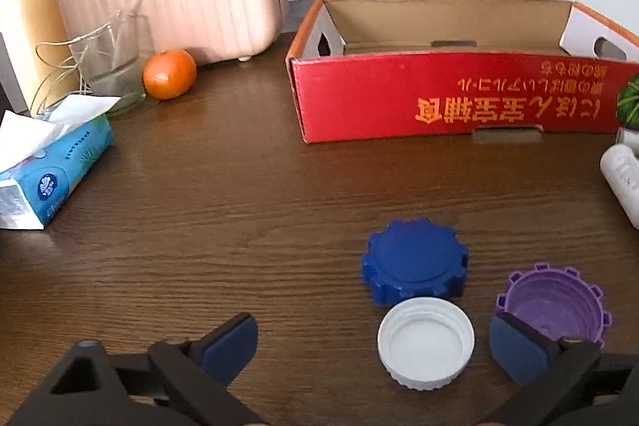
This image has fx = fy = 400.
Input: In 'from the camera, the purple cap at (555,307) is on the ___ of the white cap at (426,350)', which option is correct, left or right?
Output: right
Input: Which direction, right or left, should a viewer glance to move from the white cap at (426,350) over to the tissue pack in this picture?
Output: left
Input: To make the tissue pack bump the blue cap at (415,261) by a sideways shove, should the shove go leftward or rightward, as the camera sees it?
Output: rightward
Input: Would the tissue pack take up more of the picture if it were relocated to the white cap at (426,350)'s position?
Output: yes
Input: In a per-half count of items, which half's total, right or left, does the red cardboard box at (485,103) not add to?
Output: left
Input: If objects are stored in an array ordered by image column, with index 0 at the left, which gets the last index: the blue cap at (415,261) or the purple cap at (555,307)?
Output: the purple cap
